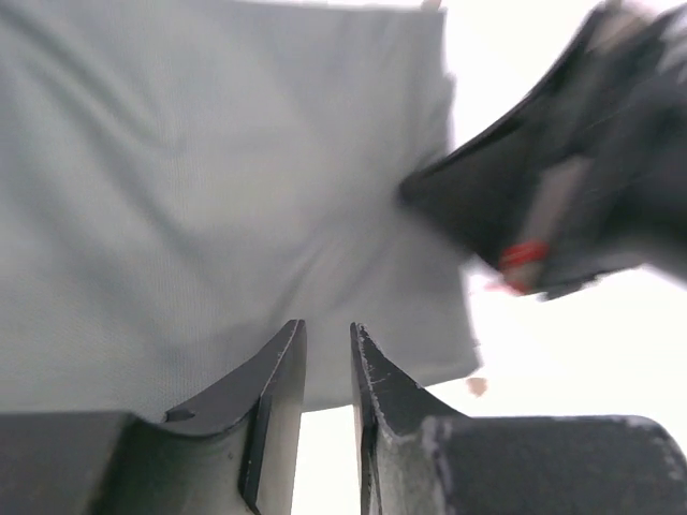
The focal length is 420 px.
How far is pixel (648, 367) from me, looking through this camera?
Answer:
0.295 m
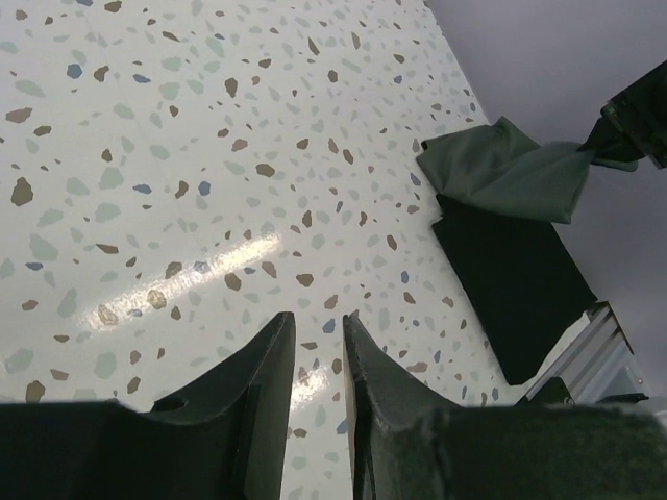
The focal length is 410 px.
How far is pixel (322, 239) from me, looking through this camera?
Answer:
0.458 m
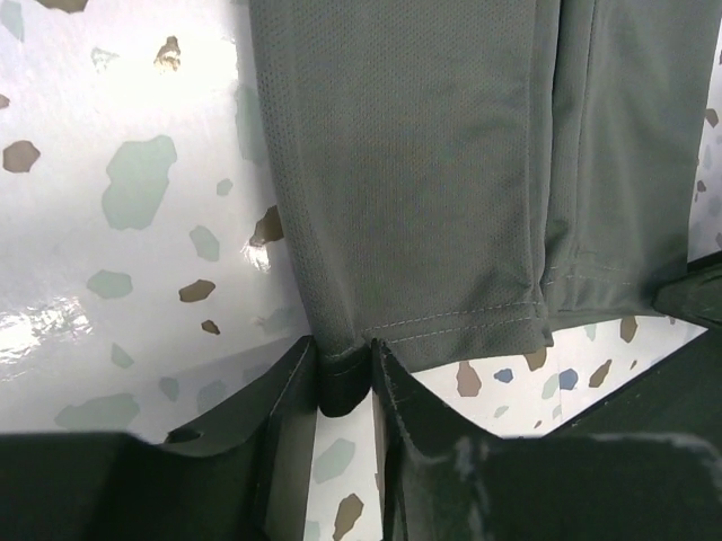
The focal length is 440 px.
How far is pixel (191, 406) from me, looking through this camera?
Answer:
0.137 m
